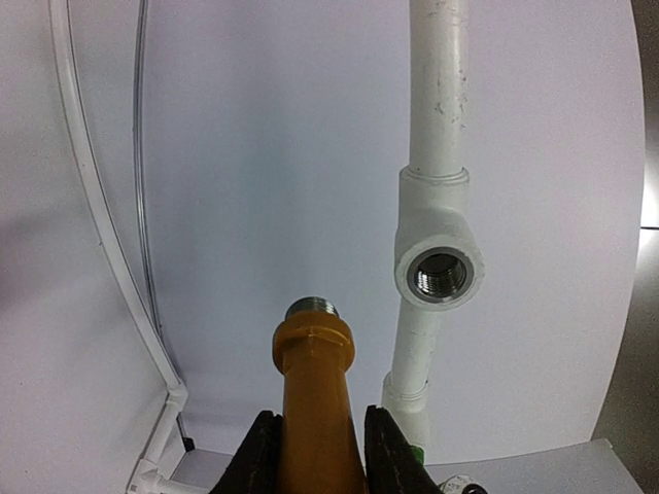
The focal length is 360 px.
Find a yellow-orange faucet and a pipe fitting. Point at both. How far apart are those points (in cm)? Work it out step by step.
Yellow-orange faucet: at (312, 344), depth ≈ 10.3 cm
Pipe fitting: at (440, 270), depth ≈ 15.0 cm
Difference across the image ≈ 5.8 cm
Depth difference = 15.0 - 10.3 = 4.7 cm
Total distance = √(difference across the image² + depth difference²) = √(5.8² + 4.7²) = 7.5 cm
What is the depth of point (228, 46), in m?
0.501
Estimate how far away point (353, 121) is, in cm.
50.9
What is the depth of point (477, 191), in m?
0.513
